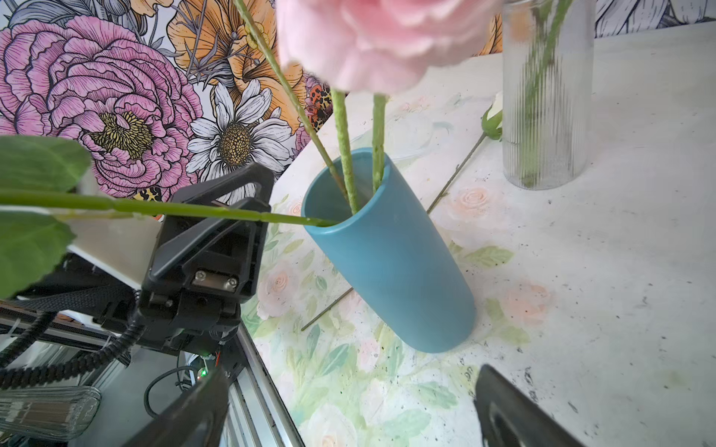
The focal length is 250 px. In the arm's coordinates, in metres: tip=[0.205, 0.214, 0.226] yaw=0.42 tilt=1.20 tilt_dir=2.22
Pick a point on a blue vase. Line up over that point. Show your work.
Blue vase: pixel (384, 247)
Going straight down, the gripper lands at: (463, 421)
Offset right in the picture: about 0.008 m (measured in the arm's xy plane; from this camera angle, the point appears left of the landing spot)
Offset up in the picture: about 0.075 m
Picture right, in the arm's axes = (cos(yaw), sin(yaw)) = (cos(0.42), sin(0.42)) = (0.913, 0.408)
Picture up, in the arm's axes = (-sin(yaw), cos(yaw)) = (-0.408, 0.913)
Move = offset right * picture right + offset up * picture up = 0.008 * (0.913, 0.408) + 0.075 * (-0.408, 0.913) = (-0.023, 0.072) m
Target = tip + move = (0.205, 0.214) + (-0.023, 0.072) = (0.182, 0.286) m
Length of the move = sqrt((-0.023)^2 + 0.072^2) = 0.076 m
Already lined up (within 0.02 m)? 0.076 >= 0.02, so no
